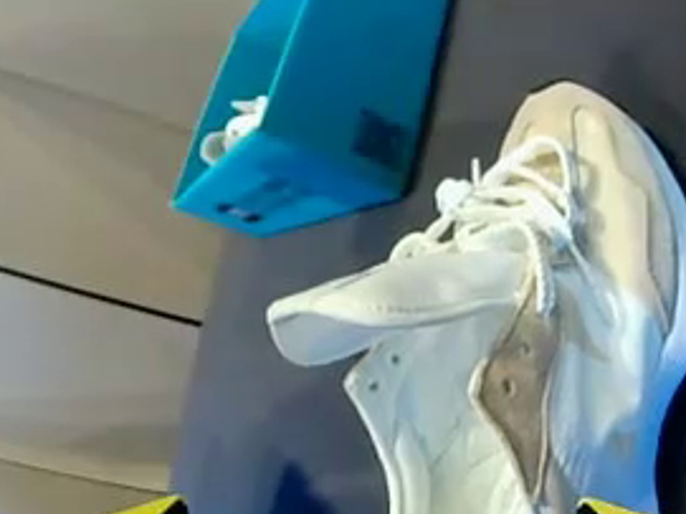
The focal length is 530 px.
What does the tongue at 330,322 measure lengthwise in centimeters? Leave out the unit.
8.9
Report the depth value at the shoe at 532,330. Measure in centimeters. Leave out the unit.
17.0
